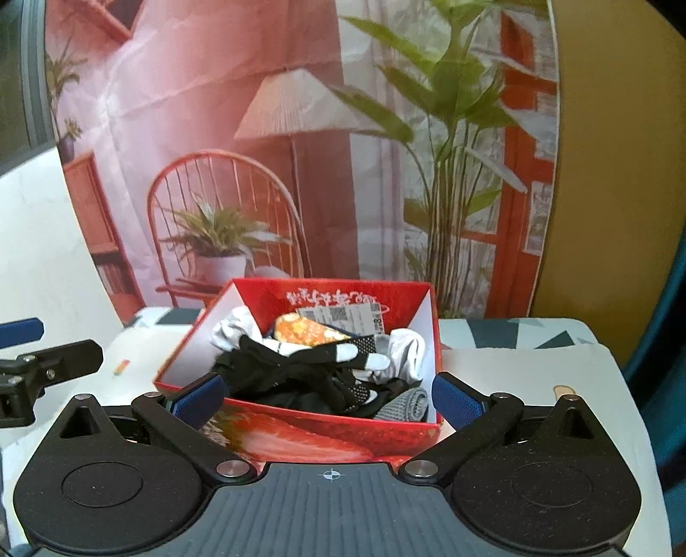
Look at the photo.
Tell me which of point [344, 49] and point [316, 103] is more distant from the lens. I'd go with point [316, 103].
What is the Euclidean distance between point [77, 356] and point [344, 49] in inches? Straight line: 22.4 inches.
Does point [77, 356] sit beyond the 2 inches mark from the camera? Yep
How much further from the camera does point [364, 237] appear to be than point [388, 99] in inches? Point [364, 237] sits 6.8 inches further back.
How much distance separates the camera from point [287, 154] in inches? Approximately 22.2 inches.
